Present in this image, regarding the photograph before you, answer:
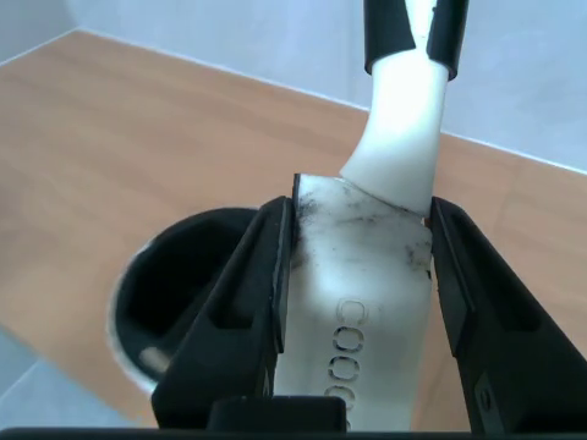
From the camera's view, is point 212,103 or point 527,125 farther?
point 212,103

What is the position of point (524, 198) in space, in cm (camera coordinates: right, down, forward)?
(35.1, -3.3, 57.8)

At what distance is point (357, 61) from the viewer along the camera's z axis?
0.678m

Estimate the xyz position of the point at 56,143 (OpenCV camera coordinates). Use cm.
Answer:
(-44.8, -14.6, 80.2)

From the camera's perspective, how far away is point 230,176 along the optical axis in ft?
2.256

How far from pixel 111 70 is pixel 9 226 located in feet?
1.554

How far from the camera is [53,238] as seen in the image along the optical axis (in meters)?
0.639

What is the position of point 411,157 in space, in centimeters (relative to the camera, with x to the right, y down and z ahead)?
(3.6, -1.9, 11.9)

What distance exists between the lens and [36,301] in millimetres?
567

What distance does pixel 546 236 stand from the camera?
54.0cm

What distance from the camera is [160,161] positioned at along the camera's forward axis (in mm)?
732

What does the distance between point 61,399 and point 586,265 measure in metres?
1.536

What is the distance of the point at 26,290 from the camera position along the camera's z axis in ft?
1.907

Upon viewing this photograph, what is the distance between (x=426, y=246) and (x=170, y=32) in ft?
3.177

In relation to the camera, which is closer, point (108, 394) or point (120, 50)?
point (108, 394)

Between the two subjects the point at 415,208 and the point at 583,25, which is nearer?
the point at 415,208

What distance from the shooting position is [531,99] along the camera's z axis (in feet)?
1.812

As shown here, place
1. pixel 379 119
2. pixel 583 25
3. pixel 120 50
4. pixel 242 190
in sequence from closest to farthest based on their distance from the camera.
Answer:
pixel 379 119
pixel 583 25
pixel 242 190
pixel 120 50

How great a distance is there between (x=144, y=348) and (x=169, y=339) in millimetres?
17

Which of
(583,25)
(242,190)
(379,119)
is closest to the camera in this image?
(379,119)

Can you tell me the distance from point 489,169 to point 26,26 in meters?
1.064

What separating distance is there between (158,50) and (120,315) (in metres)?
0.899

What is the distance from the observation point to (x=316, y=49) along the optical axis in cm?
71.5
